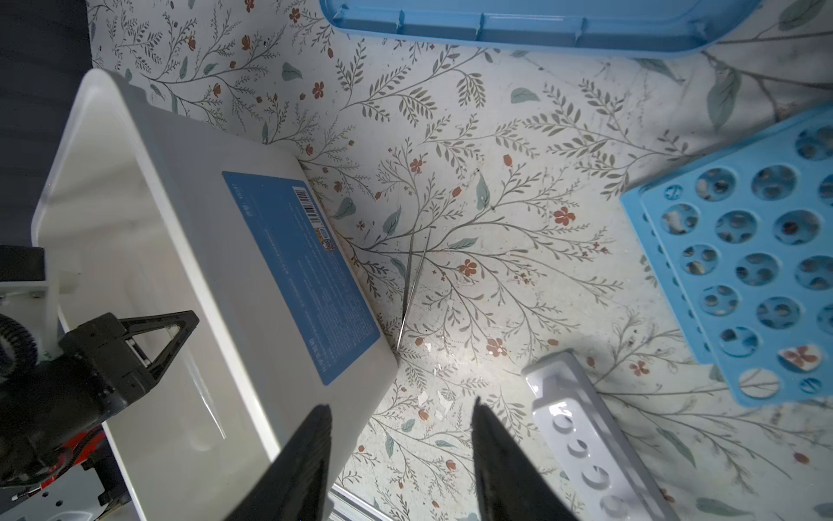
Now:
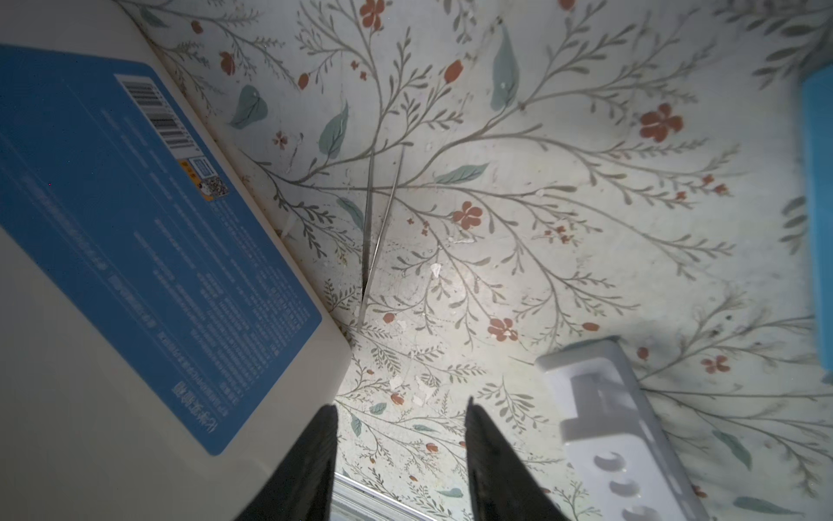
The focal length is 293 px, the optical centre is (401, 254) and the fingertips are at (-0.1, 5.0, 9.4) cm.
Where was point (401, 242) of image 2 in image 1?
[428, 285]
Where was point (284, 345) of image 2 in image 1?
[359, 342]
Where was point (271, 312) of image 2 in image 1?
[353, 320]
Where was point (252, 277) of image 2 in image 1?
[344, 297]
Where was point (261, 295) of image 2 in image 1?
[348, 308]
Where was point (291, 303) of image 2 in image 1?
[363, 319]
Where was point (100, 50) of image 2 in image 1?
[288, 180]
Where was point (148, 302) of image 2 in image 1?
[301, 294]
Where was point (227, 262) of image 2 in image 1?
[333, 284]
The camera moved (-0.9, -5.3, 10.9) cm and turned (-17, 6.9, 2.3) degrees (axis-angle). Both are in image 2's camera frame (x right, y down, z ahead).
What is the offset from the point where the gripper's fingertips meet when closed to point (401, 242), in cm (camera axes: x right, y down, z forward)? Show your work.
Match in image 1: (428, 285)
Lens distortion: small, but non-square pixels can throw off triangulation
Depth by eye: about 18.8 cm
Right of the camera = (x - centre x) * depth / focal length = (401 - 401) * 18.8 / 293 = 0.0 cm
Down from the camera = (y - centre y) * depth / focal length = (242 - 254) * 18.8 / 293 = -0.8 cm
Offset = (right, down, depth) - fingertips = (0.0, -0.8, 18.8) - (-0.1, 5.0, 9.4) = (0.1, -5.8, 9.4) cm
Would the fingertips close on that exact spot? no
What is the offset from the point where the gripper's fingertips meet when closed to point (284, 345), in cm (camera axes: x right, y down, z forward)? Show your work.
Match in image 1: (359, 342)
Lens distortion: small
With the camera's turn undone = (359, 342) rotated by (17, -6.9, -2.3) degrees = (326, 256)
Shift in y = 256 - 345 = -89 px
Pixels from centre = 256 - 254 = 2 px
Depth = (focal length * move down - pixels from centre * move ahead) / shift = (293 * (-5.3) - 2 * 10.9) / (-89) = (-1552.9 - 21.8) / (-89) = -1574.7 / (-89) = 17.7 cm
Right of the camera: about -7.0 cm
Down from the camera: about 5.2 cm
Offset = (right, down, depth) - fingertips = (-7.0, 5.2, 17.7) - (-0.1, 5.0, 9.4) = (-6.9, 0.2, 8.3) cm
Would the fingertips close on that exact spot? no
